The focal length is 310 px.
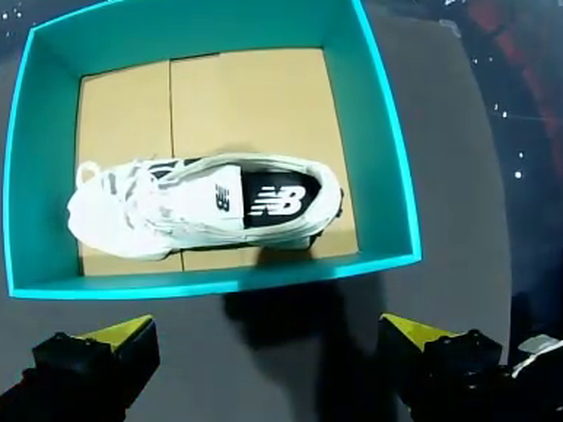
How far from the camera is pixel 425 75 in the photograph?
1.363 feet

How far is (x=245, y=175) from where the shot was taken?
31.5 cm

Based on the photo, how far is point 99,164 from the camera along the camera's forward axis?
1.141ft

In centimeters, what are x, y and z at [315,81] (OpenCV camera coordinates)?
(4.7, -17.2, 38.5)

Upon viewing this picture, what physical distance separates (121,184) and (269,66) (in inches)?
9.56

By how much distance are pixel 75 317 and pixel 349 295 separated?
360mm

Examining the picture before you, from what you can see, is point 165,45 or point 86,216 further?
point 165,45

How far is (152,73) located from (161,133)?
0.09 m

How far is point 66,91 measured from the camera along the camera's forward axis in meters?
0.32

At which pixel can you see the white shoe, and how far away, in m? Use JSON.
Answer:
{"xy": [210, 205], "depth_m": 0.254}

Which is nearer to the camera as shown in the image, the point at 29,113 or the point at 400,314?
the point at 29,113

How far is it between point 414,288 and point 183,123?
1.204 ft

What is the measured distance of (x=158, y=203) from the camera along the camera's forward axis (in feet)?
0.84

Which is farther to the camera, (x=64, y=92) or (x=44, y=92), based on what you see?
(x=64, y=92)

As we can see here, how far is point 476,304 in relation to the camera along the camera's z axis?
38.3 cm

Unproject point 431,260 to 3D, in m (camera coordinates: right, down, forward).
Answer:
(0.203, 0.067, 0.382)

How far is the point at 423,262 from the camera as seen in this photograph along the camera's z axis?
0.38 m

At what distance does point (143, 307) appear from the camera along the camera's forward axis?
0.34 m
